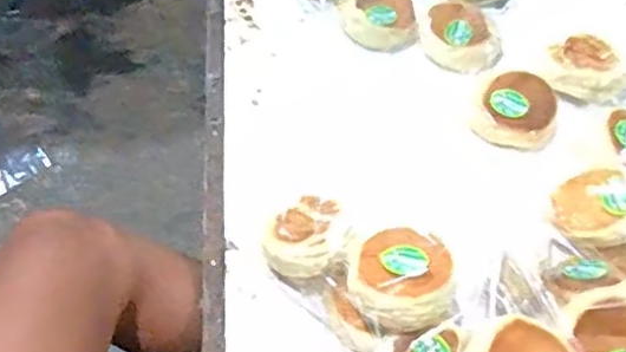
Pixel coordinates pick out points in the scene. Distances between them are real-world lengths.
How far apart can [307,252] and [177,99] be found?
53.1 cm

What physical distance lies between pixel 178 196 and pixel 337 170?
1.055 ft

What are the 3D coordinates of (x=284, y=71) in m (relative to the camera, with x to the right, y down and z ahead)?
(-0.034, -0.123, 0.810)

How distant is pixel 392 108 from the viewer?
31.97 inches

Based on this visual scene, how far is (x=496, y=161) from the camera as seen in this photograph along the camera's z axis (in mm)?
778

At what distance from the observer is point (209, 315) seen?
2.129ft

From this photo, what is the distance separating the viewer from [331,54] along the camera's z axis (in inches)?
32.57

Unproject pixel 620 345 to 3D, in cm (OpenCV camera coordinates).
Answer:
(23.7, 13.1, 58.8)

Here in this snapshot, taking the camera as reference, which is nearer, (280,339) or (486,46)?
(280,339)

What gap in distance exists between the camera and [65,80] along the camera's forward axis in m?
1.109

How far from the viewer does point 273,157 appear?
759mm

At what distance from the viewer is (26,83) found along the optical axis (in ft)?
3.707

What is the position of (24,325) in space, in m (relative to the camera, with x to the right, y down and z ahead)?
(-0.234, 0.122, 0.543)

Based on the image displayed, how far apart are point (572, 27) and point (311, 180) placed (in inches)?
15.19

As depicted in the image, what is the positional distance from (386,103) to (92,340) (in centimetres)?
42.3

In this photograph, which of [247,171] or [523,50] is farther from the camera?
[523,50]

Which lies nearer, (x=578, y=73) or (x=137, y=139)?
(x=578, y=73)

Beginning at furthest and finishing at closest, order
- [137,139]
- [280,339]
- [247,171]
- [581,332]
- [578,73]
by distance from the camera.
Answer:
[137,139]
[578,73]
[247,171]
[280,339]
[581,332]

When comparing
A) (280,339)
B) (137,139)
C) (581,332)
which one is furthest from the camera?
(137,139)

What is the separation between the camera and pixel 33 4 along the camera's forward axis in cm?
137.7

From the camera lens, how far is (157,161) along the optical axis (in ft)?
3.451

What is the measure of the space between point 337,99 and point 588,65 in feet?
0.919
